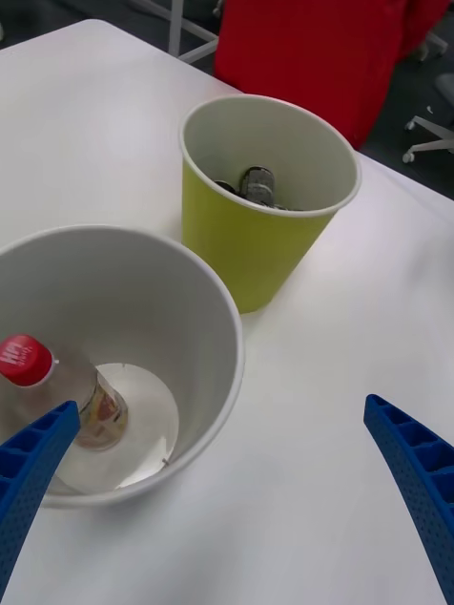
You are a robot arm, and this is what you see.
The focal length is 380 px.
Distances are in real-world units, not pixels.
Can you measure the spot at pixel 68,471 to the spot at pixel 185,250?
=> About 0.279 meters, straight-line.
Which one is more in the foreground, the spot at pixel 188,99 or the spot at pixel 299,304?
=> The spot at pixel 299,304 is in front.
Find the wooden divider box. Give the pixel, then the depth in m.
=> I can't find the wooden divider box in this picture.
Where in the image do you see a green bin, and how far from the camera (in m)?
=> 256,254, 0.419 meters
